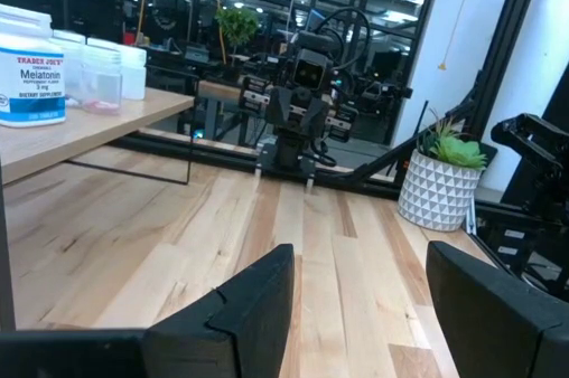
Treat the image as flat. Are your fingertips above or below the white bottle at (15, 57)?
below
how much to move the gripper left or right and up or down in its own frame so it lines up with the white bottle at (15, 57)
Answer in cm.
23.0 left and 6.1 up
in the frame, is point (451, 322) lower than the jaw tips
yes
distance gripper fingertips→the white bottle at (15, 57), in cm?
29.4
